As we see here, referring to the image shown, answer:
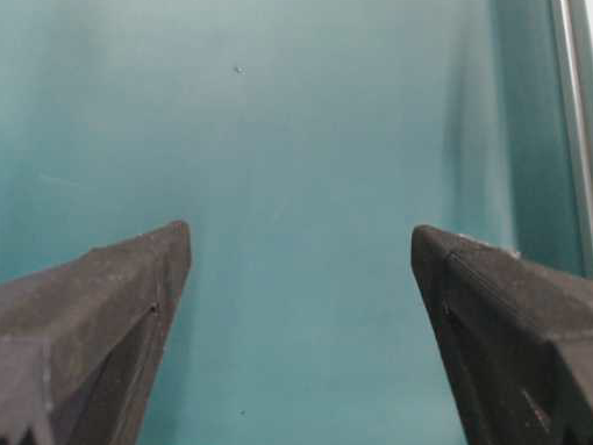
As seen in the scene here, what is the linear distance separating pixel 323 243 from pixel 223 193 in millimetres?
39

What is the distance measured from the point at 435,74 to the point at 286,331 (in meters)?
0.111

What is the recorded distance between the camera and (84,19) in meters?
0.276

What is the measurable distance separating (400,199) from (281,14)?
0.280ft

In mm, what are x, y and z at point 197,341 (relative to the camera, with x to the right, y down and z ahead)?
(-32, 38, 240)

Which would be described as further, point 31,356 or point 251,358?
point 251,358

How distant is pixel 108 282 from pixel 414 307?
5.55 inches

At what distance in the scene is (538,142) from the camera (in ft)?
0.876

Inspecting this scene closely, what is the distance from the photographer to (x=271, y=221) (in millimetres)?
254

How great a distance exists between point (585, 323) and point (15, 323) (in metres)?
0.076

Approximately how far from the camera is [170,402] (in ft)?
0.765

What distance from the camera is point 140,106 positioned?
265 millimetres

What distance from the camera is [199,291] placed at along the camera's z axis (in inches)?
9.64

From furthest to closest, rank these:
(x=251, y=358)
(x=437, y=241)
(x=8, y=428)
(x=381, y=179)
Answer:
(x=381, y=179), (x=251, y=358), (x=437, y=241), (x=8, y=428)

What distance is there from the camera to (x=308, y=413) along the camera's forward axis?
23.4 cm

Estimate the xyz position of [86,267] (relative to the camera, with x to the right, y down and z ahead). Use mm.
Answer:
(-38, 8, 133)

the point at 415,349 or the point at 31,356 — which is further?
the point at 415,349

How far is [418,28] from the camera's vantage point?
0.281 meters

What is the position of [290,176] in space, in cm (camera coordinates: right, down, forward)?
(-0.2, -1.6, 25.9)

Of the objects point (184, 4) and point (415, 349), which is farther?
point (184, 4)

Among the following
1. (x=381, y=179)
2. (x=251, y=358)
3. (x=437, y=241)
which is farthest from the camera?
(x=381, y=179)

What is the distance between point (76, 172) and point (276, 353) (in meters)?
0.094

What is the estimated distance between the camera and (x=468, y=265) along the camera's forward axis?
0.127 metres
